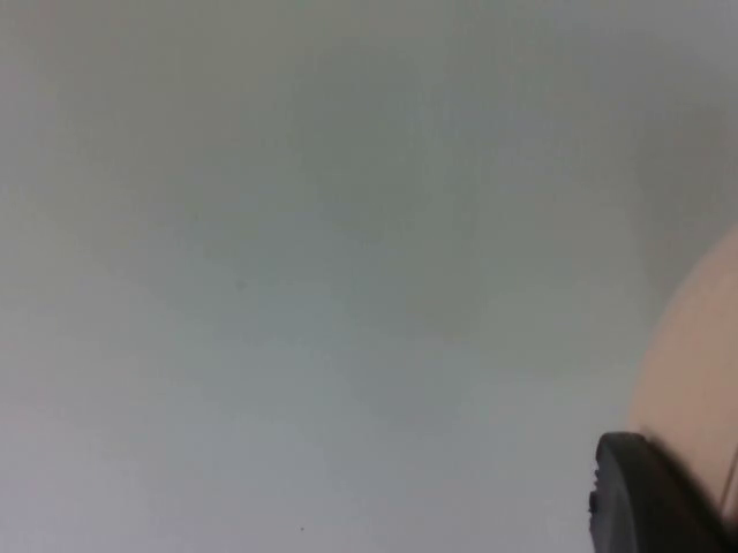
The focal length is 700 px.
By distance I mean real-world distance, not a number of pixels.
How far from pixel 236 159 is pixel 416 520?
13.7cm

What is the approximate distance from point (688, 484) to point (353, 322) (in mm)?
147

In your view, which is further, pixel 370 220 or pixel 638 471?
pixel 370 220

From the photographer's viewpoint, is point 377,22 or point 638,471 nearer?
point 638,471

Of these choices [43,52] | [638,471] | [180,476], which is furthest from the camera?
[180,476]

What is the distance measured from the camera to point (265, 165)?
0.741 feet

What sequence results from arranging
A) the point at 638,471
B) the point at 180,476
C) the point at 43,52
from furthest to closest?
1. the point at 180,476
2. the point at 43,52
3. the point at 638,471

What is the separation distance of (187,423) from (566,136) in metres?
0.157

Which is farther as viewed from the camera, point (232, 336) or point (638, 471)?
point (232, 336)

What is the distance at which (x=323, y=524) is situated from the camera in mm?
245

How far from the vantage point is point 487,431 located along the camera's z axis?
245 mm

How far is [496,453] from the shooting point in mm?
246

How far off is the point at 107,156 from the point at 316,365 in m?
0.094

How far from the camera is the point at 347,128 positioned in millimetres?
226

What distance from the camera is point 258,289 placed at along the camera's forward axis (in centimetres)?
23.1

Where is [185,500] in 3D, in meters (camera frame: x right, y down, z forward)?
(-0.063, 0.071, 0.239)

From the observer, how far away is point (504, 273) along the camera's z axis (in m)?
0.237

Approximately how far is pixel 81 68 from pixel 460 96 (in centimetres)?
11.7

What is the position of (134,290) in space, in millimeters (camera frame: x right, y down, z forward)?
(-77, 0, 228)

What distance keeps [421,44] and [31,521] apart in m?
0.201

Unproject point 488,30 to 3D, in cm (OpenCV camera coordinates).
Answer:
(3.6, -8.2, 22.6)

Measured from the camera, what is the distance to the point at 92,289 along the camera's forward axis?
22.6cm

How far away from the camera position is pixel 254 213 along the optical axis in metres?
0.228
